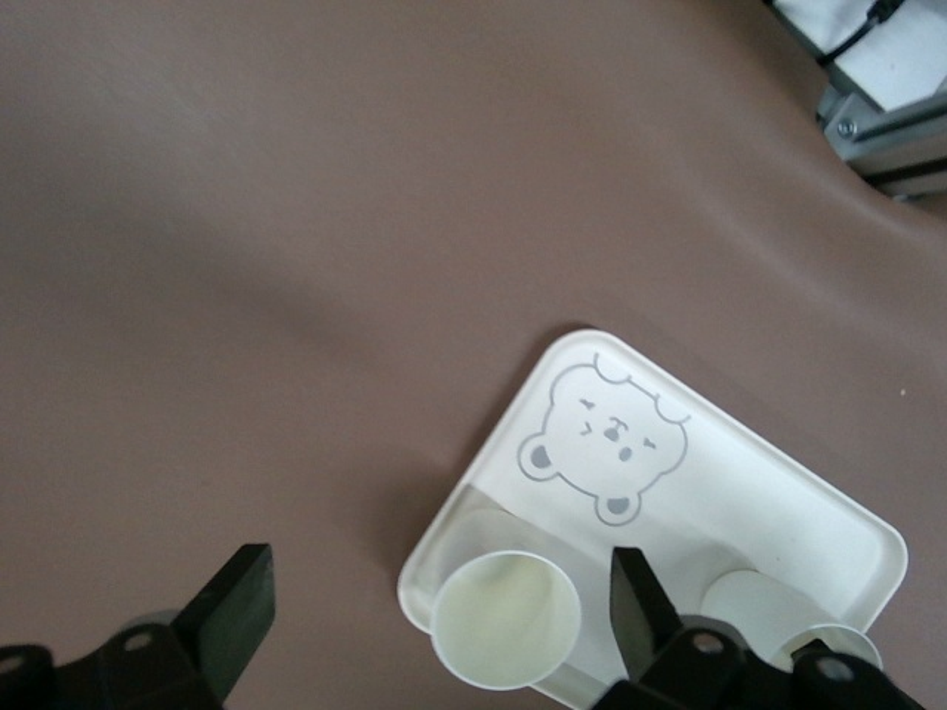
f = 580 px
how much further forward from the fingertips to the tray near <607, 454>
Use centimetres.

20.6 centimetres.

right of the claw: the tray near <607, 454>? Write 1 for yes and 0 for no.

1

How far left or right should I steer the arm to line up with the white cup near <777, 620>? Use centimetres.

Right by 18.9 centimetres.

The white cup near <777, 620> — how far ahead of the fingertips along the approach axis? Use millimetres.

167 millimetres.

